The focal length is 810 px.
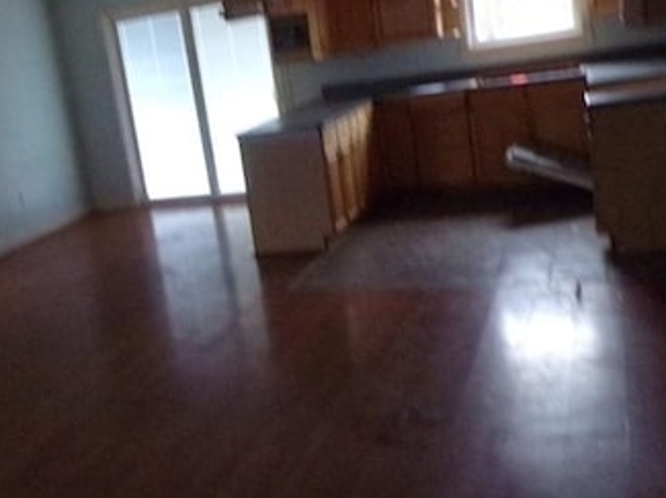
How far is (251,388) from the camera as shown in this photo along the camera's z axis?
3691mm

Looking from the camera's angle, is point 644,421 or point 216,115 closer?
point 644,421

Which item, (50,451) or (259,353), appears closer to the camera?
(50,451)

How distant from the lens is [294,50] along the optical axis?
6.61 meters

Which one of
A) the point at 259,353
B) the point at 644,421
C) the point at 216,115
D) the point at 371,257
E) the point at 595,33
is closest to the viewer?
the point at 644,421

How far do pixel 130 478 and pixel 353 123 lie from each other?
12.6ft

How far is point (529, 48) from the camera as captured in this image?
6879mm

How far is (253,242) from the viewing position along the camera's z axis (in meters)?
6.09

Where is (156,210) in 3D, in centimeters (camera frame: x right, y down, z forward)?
(-183, -40, 819)

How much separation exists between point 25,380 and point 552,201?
398 centimetres

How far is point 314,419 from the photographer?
10.9 ft

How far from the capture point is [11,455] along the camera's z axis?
129 inches

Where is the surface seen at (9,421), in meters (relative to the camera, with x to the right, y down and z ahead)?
(-1.50, 0.80, 3.60)

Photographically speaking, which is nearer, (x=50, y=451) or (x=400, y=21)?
(x=50, y=451)

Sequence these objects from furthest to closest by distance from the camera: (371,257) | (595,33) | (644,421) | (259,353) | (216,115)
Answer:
(216,115)
(595,33)
(371,257)
(259,353)
(644,421)

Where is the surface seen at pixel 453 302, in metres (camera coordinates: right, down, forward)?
(0.63, 0.28, 4.46)

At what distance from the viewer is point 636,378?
338cm

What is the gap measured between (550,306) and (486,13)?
3588 mm

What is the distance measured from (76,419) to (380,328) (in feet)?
5.17

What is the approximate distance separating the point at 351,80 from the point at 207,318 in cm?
336

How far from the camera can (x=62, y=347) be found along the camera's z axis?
451 centimetres

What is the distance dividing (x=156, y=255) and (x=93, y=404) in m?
2.76

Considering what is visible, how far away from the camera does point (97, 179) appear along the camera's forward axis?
332 inches
